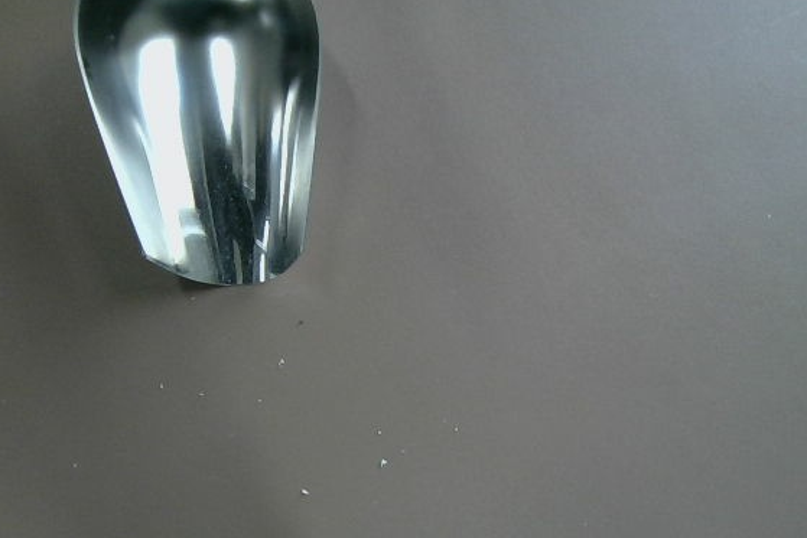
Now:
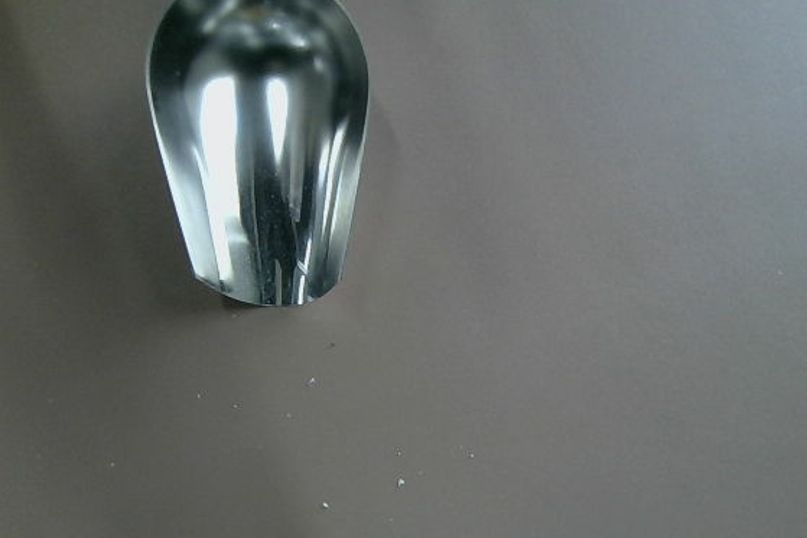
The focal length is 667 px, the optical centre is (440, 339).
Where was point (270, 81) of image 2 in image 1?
[213, 41]
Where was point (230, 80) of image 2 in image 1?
[169, 41]
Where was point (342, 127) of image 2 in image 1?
[294, 88]
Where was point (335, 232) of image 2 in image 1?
[294, 202]
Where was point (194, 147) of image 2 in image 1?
[134, 119]
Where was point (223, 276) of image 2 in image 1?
[177, 256]
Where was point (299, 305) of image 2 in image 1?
[261, 282]
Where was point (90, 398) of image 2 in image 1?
[46, 396]
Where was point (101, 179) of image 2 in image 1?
[40, 160]
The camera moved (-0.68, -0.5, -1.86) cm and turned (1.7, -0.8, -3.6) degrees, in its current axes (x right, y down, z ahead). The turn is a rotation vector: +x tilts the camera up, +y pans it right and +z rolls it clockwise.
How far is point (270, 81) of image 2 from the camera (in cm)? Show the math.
In image 1: (213, 41)
Lens distortion: small
With the camera's turn undone = (213, 41) rotated by (-1.7, 0.8, 3.6) degrees = (244, 53)
Shift in y = 53 - 81 = -28 px
Pixels from centre = 53 - 339 = -286 px
Depth = (focal length * move down - pixels from centre * move ahead) / shift = (667 * (-0.5) - (-286) * (-1.86)) / (-28) = (-333.5 - 531.96) / (-28) = -865.46 / (-28) = 30.9 cm
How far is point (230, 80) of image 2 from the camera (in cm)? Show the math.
In image 1: (169, 41)
Lens distortion: small
With the camera's turn undone = (169, 41) rotated by (-1.7, 0.8, 3.6) degrees = (201, 50)
Shift in y = 50 - 80 = -30 px
Pixels from centre = 50 - 339 = -289 px
Depth = (focal length * move down - pixels from centre * move ahead) / shift = (667 * (-0.5) - (-289) * (-1.86)) / (-30) = (-333.5 - 537.54) / (-30) = -871.04 / (-30) = 29.0 cm
